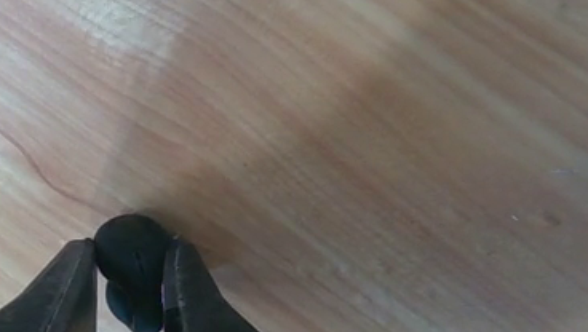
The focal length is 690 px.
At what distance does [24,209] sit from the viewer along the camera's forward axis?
0.155m

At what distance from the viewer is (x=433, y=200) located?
12.6 cm

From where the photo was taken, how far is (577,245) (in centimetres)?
12.4

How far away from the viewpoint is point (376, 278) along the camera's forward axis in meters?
0.139

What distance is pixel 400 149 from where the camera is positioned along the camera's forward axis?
122mm

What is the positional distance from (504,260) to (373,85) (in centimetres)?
4.0

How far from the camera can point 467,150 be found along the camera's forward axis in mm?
119

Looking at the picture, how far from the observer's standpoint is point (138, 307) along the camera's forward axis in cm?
14.5

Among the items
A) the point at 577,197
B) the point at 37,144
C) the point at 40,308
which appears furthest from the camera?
the point at 37,144

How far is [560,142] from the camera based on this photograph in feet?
0.378

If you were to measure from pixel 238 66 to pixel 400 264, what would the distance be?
1.91 inches

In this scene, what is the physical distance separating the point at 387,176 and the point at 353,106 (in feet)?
0.048

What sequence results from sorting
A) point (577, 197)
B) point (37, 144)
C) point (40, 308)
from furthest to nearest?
1. point (37, 144)
2. point (577, 197)
3. point (40, 308)

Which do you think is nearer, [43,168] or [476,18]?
[476,18]

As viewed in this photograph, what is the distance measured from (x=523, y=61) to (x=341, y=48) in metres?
0.026

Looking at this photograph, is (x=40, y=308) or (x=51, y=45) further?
(x=51, y=45)

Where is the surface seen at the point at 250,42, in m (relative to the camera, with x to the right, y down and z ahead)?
(-0.008, -0.021, 0.118)

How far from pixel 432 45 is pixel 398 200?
0.030m

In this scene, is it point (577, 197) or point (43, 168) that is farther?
point (43, 168)

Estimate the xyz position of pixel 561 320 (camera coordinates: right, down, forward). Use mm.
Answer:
(46, 27, 133)

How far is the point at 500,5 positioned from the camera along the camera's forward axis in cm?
10.6

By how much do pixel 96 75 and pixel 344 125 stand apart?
0.157 ft

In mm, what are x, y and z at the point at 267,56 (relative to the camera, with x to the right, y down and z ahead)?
(-5, -19, 118)
